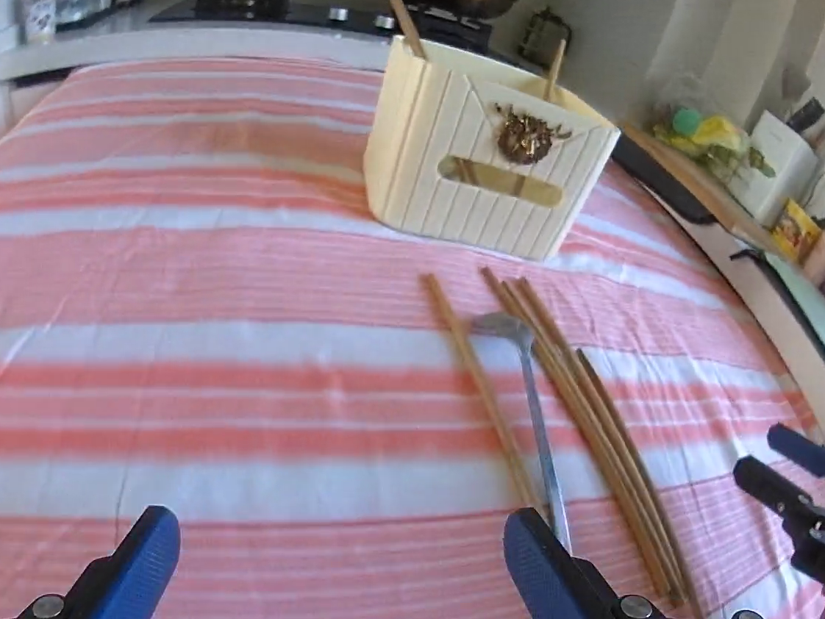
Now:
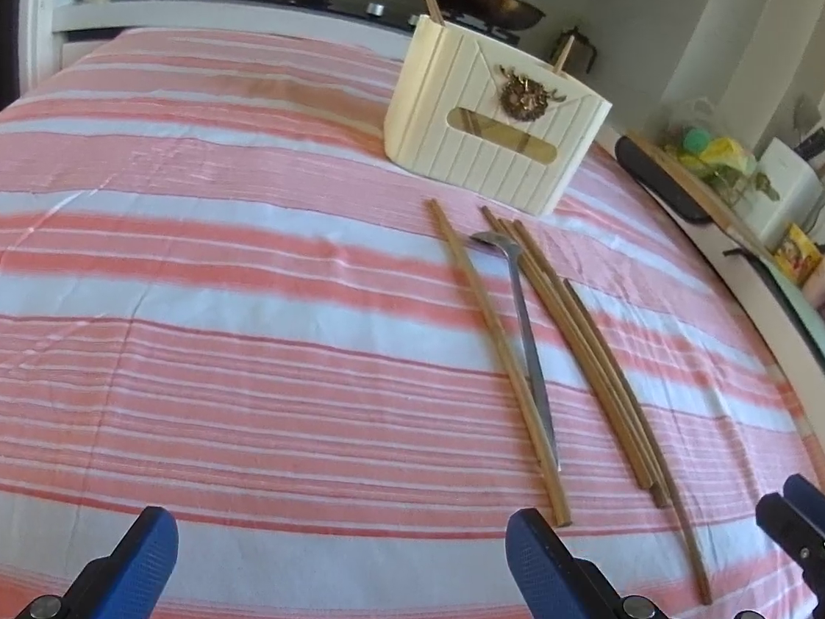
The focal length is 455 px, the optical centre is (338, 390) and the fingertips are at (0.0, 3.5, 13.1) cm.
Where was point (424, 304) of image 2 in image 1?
[431, 434]
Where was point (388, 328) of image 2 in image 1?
[395, 482]
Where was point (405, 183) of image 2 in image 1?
[395, 253]
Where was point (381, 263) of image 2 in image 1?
[379, 384]
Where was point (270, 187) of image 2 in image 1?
[244, 290]
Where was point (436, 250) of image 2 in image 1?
[438, 348]
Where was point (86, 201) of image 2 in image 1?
[41, 340]
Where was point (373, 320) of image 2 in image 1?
[378, 473]
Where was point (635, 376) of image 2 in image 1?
[654, 456]
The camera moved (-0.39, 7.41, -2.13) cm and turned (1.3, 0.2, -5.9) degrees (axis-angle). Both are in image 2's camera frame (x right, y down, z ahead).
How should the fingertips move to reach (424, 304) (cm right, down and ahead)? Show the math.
Same point in image 1: (431, 434)
Lens distortion: small
Without the rotation = (431, 434) rotated by (-1.3, -0.2, 5.9) degrees = (424, 454)
Shift in y = 454 - 304 = 150 px
Pixels from centre = 454 - 390 = 64 px
Depth = (focal length * move down - pixels from centre * move ahead) / shift = (455 * 7.41 - 64 * (-2.13)) / 150 = (3371.55 - (-136.32)) / 150 = 3507.87 / 150 = 23.4 cm
Right of the camera = (x - centre x) * depth / focal length = (424 - 338) * 23.4 / 455 = 4.4 cm
Down from the camera = (y - centre y) * depth / focal length = (304 - 390) * 23.4 / 455 = -4.4 cm
Offset = (right, down, depth) - fingertips = (4.4, -4.4, 23.4) - (0.0, 3.5, 13.1) = (4.4, -7.9, 10.3) cm
Between the fingers? no
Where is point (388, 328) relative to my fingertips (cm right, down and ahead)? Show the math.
Same point in image 1: (395, 482)
Lens distortion: small
Without the rotation = (395, 482) rotated by (-1.3, -0.2, 5.9) degrees = (383, 498)
Shift in y = 498 - 328 = 170 px
Pixels from centre = 498 - 390 = 108 px
Depth = (focal length * move down - pixels from centre * move ahead) / shift = (455 * 7.41 - 108 * (-2.13)) / 170 = (3371.55 - (-230.04)) / 170 = 3601.59 / 170 = 21.2 cm
Right of the camera = (x - centre x) * depth / focal length = (388 - 338) * 21.2 / 455 = 2.3 cm
Down from the camera = (y - centre y) * depth / focal length = (328 - 390) * 21.2 / 455 = -2.9 cm
Offset = (right, down, depth) - fingertips = (2.3, -2.9, 21.2) - (0.0, 3.5, 13.1) = (2.3, -6.4, 8.1) cm
Between the fingers? no
